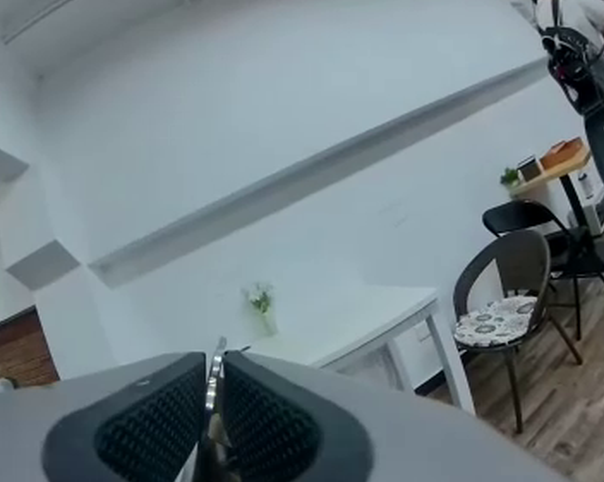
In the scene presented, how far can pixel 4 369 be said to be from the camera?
100.1cm

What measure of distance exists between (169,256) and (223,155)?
2.127ft

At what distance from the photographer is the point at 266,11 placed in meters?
1.464

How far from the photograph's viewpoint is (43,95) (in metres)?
1.128

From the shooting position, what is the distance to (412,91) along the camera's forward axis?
1.505 metres

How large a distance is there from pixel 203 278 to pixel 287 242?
503 millimetres

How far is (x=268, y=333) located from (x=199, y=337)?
37.8 cm

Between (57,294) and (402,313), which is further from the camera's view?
(57,294)

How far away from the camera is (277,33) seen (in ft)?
4.728

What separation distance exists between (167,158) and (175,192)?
21.5 cm

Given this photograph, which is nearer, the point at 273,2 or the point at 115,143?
the point at 115,143

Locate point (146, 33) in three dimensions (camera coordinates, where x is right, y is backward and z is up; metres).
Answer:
(-1.020, -1.316, 1.536)

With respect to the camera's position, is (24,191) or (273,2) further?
(273,2)

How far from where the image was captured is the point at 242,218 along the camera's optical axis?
1406 mm

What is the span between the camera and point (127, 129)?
1.209 metres

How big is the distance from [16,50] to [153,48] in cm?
111.2

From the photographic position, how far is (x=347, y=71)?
57.45 inches

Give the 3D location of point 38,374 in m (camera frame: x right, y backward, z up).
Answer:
(-1.712, -1.074, -0.997)

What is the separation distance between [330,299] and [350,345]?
610mm

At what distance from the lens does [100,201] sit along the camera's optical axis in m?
1.134

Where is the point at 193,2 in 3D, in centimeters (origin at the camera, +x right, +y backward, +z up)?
(-69.4, -140.5, 183.8)

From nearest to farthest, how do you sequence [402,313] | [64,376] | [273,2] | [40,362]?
[402,313] < [64,376] < [40,362] < [273,2]

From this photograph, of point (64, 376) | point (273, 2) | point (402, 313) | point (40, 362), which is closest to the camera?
point (402, 313)
